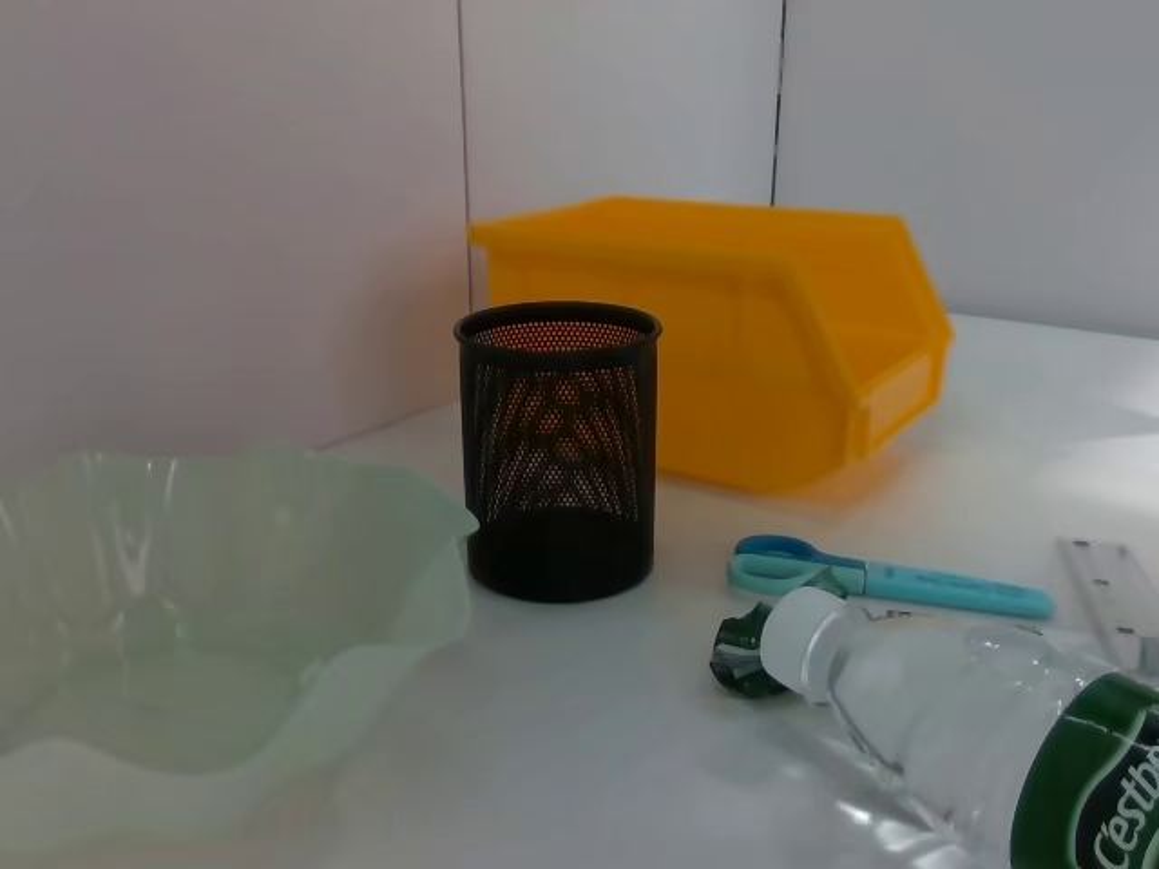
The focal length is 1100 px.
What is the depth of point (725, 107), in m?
0.876
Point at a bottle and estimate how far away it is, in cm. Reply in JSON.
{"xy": [978, 726], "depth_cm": 26.8}
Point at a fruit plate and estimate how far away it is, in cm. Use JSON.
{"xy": [364, 618], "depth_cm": 41.6}
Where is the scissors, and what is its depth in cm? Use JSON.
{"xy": [888, 580], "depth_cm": 43.1}
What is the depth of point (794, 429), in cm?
49.9
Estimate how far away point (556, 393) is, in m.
0.400
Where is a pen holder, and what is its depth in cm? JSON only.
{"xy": [556, 455], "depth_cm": 41.0}
